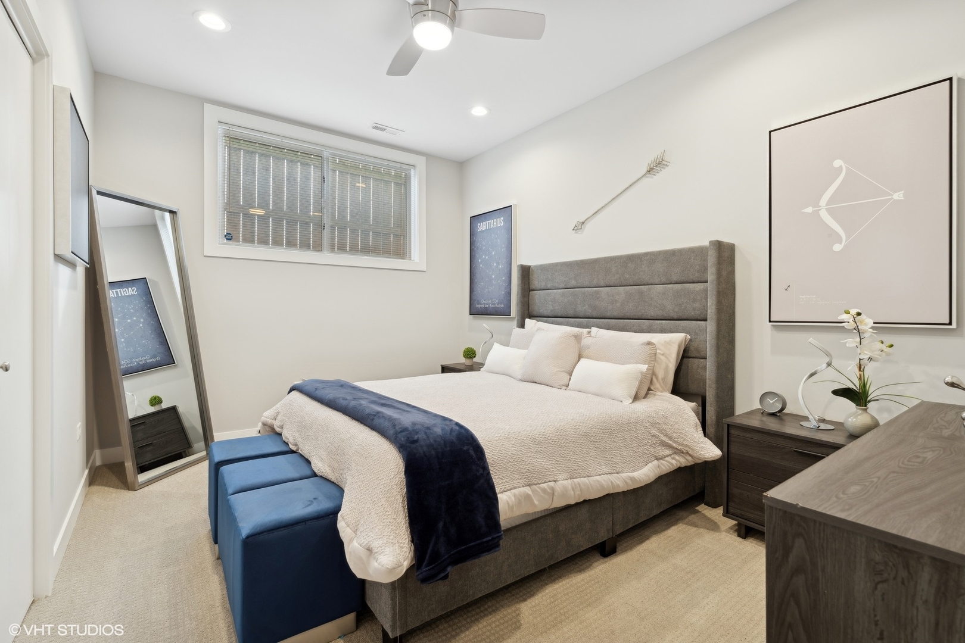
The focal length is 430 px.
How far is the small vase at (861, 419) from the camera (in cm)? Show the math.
Opposite edges: (849, 433), (871, 414)
Real size: about 12.7 cm
Size in the image = sqrt((871 - 849)^2 + (433 - 414)^2) = 29 px
Distance = focal length * real size / size in the image = 430 * 12.7 / 29 = 188.3 cm
